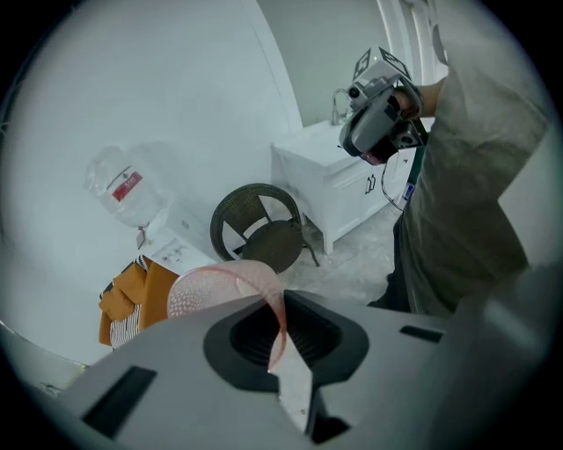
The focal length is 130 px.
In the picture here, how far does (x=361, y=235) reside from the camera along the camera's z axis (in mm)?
1057

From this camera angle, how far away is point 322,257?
41.61 inches

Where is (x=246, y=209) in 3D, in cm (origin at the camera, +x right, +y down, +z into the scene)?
(-23.5, -11.1, 89.2)

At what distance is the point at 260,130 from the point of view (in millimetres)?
717

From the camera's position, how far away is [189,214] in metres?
0.83

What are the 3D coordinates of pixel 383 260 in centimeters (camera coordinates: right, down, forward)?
(80.9, 27.4, 87.2)

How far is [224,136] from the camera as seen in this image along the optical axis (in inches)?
26.14

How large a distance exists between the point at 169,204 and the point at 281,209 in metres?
0.76

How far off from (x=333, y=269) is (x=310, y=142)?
0.91m

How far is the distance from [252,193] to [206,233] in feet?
1.56

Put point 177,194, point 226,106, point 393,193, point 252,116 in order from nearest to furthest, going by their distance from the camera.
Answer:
point 226,106, point 252,116, point 177,194, point 393,193

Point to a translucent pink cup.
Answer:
[221,284]

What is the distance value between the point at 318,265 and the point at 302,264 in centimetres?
13.3

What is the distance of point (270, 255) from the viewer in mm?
790

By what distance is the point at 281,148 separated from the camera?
29.01 inches

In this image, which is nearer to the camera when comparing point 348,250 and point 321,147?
point 321,147

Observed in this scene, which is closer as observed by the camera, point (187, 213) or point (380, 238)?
point (187, 213)

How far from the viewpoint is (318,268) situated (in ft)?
3.32
